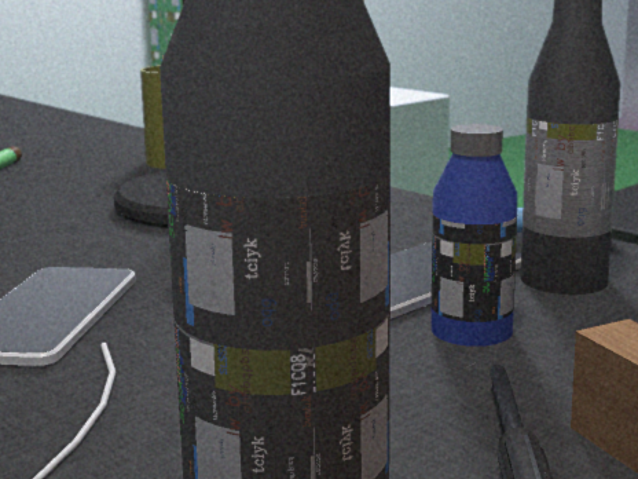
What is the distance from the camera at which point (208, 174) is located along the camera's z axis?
11.26 inches

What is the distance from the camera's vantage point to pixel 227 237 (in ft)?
0.948

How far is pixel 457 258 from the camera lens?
529 millimetres

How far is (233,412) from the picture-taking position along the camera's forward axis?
30.7 centimetres

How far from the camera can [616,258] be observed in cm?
68.7

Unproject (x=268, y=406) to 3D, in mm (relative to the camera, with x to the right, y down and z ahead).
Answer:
(-16, 53, 303)

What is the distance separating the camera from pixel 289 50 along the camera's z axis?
0.273 metres

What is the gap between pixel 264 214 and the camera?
284 millimetres

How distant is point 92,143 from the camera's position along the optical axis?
3.707 feet

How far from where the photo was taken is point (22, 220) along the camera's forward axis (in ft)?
2.663

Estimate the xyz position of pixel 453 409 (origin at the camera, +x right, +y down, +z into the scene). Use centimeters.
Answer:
(6.7, 8.5, 47.0)

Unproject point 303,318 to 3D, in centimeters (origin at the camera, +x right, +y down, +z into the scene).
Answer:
(-0.5, 2.5, 29.5)
